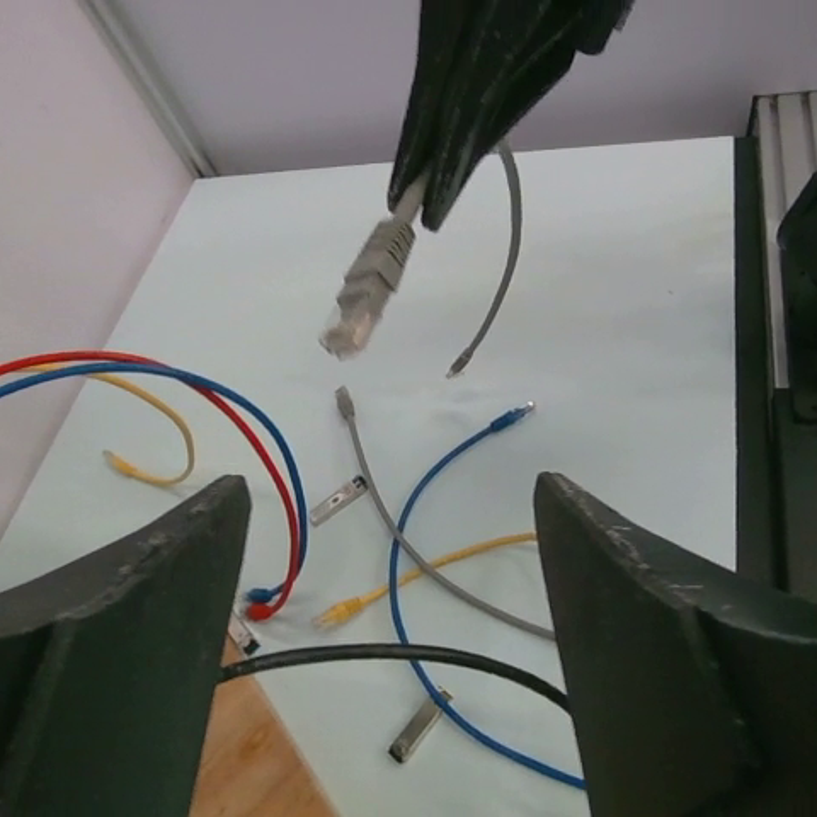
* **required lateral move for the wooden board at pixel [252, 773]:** Left
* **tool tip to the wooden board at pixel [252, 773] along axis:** 12 mm
